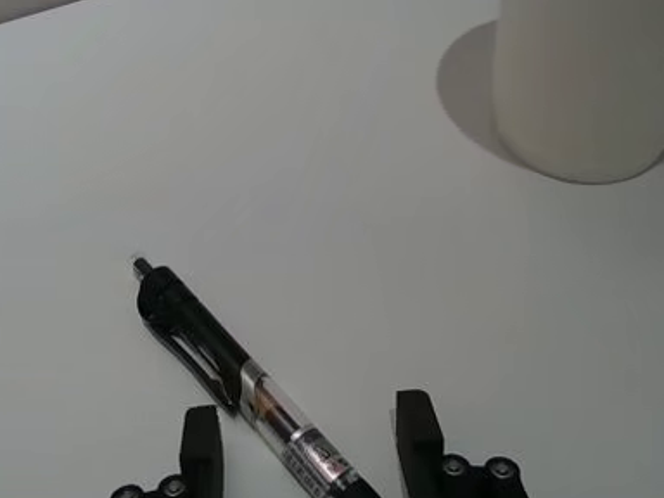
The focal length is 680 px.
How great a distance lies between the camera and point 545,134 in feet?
0.724

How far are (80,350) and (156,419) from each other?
1.26 inches

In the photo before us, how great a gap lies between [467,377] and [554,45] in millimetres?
96

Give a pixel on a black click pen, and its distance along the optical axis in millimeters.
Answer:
[248,384], 180 millimeters

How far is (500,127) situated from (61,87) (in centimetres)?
16.6

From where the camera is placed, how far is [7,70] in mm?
261

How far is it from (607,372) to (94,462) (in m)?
0.141

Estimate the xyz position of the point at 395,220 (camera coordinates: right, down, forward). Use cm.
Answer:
(2.0, -0.9, 22.3)

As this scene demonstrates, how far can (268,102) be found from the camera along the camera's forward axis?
253 mm

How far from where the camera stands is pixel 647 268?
8.45 inches

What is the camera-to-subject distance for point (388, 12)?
0.285 m

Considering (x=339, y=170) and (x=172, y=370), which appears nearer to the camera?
(x=172, y=370)

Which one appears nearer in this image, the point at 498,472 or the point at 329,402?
the point at 498,472

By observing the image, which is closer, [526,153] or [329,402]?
[329,402]

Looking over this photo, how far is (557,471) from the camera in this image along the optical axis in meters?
0.180

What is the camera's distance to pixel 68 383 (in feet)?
0.619

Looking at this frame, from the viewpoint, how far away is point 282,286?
208 millimetres

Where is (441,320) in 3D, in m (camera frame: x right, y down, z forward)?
(0.032, 0.021, 0.203)
